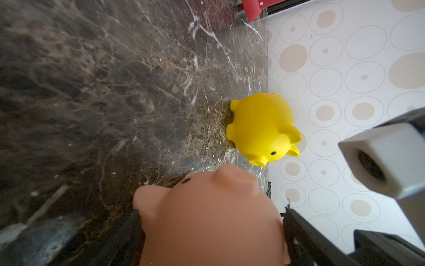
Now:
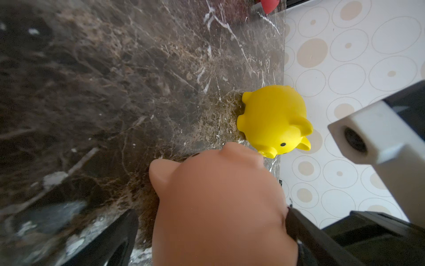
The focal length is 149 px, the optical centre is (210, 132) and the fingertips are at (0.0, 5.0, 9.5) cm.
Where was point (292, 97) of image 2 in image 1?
[279, 105]
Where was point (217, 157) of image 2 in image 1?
[210, 185]
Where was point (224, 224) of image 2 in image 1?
out of view
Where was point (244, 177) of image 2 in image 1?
[240, 208]
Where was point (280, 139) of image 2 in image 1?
[270, 147]
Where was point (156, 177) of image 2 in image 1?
[141, 209]
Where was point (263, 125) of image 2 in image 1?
[253, 135]
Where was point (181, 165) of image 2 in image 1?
[170, 192]
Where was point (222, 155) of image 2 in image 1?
[215, 182]
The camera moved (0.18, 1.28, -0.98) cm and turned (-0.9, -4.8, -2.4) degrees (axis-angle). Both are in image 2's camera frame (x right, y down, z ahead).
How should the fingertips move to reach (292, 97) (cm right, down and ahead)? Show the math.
In image 1: (279, 105)
Lens distortion: small
With the camera's turn undone = (279, 105) rotated by (0.9, 4.8, 2.4) degrees = (296, 105)
Shift in y = 105 − 97 = 8 px, too small to triangulate
Estimated depth ≈ 22.8 cm
Right of the camera ≈ 12.6 cm
Down from the camera ≈ -5.1 cm
Offset = (right, down, depth) − fingertips = (12.6, -5.1, 22.8) − (0.0, 5.0, 9.5) = (12.6, -10.1, 13.3) cm
Between the fingers? no
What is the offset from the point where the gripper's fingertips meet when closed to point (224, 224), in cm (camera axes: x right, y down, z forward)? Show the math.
In image 1: out of view, so can't triangulate
Estimated depth ≈ 7.7 cm
Right of the camera ≈ 0.7 cm
Down from the camera ≈ 4.4 cm
Offset = (right, down, depth) − fingertips = (0.7, 4.4, 7.7) − (0.0, 5.0, 9.5) = (0.7, -0.6, -1.8) cm
Between the fingers? maybe
